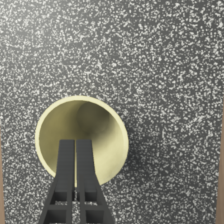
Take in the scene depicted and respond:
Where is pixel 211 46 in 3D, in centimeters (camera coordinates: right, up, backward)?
(11.0, 7.6, -24.5)

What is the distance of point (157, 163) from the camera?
0.265 meters

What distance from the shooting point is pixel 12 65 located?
243 mm

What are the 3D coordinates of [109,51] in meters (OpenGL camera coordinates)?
(-0.005, 0.078, -0.243)

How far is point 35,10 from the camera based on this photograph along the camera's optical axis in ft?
0.763

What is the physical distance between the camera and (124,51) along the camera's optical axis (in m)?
0.243

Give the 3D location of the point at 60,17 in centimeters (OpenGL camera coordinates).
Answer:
(-6.9, 12.6, -23.5)

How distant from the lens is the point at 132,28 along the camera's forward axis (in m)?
0.240

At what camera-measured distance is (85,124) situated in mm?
252

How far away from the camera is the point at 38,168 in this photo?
0.265 m

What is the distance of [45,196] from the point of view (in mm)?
271

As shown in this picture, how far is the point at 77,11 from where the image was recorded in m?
0.235
